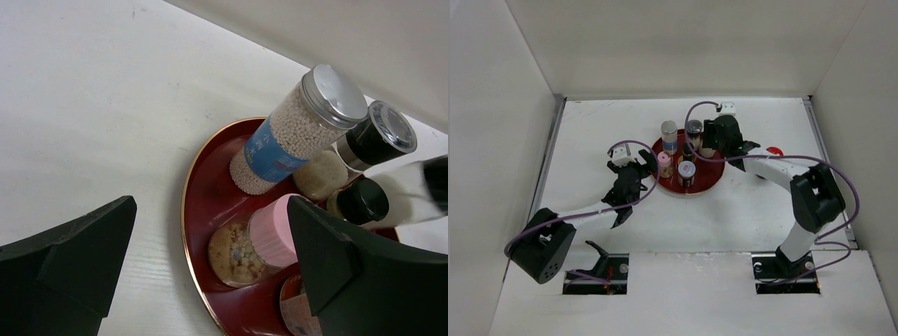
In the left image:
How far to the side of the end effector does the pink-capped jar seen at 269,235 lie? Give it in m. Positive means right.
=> 0.040
